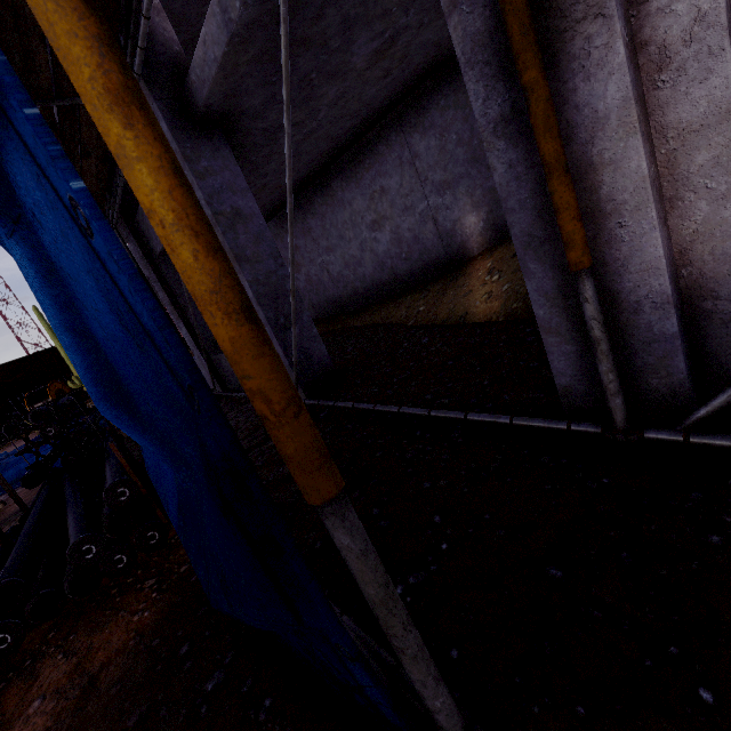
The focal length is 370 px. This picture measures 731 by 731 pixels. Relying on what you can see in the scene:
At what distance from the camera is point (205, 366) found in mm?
8156

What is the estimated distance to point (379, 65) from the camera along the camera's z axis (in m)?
4.76

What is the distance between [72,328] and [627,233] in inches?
88.4

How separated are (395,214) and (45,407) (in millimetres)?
6753

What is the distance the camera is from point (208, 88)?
3688mm

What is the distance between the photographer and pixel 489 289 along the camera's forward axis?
5188 millimetres

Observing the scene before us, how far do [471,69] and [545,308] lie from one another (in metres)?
1.21

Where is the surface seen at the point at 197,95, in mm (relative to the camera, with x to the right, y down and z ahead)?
(-1792, -2873, 3887)

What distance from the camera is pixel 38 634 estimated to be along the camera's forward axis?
252 centimetres

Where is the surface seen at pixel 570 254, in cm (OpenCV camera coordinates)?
(89, -48, 158)

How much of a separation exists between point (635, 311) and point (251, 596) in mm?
1933

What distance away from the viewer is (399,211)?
755cm

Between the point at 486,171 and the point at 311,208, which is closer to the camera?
the point at 486,171

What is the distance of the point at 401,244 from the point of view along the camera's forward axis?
7.93 metres

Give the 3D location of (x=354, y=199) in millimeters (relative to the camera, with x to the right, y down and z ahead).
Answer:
(-245, -3751, 8250)

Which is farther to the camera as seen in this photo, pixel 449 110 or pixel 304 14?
pixel 449 110

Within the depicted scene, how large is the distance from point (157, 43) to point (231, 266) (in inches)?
203

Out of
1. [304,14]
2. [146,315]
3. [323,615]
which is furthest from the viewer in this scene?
[304,14]

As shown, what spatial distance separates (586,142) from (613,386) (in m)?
1.09

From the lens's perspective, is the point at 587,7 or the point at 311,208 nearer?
the point at 587,7

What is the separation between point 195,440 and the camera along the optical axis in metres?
0.99

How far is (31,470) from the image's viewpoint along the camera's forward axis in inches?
190

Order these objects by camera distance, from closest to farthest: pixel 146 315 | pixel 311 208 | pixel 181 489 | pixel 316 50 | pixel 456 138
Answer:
pixel 146 315 → pixel 181 489 → pixel 316 50 → pixel 456 138 → pixel 311 208
